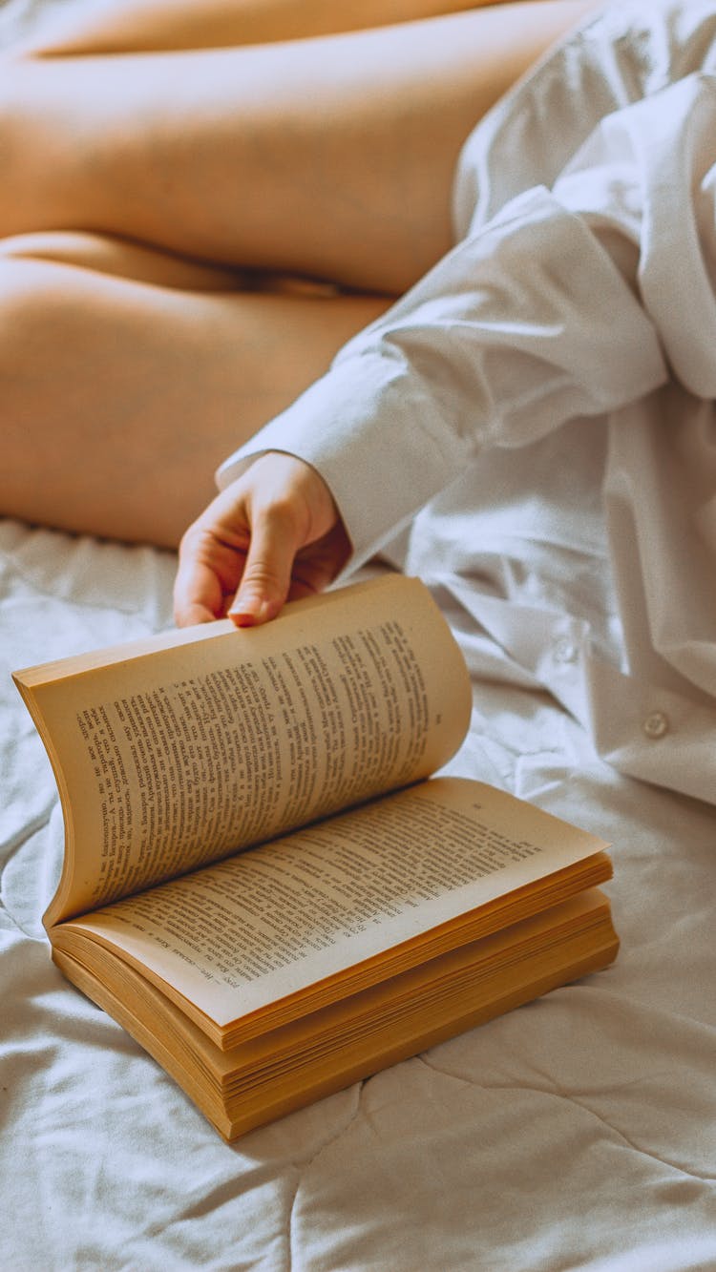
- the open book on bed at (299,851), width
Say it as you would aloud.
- eighteen centimetres
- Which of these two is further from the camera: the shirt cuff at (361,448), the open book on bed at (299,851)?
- the shirt cuff
